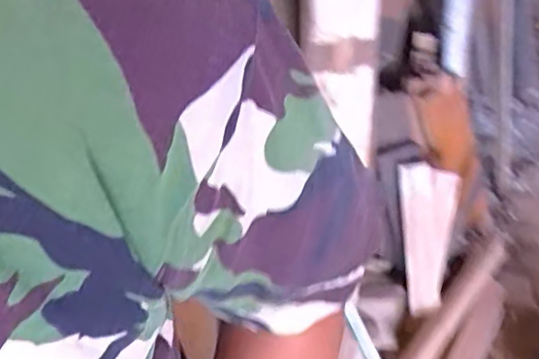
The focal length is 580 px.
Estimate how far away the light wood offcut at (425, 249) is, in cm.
142.4
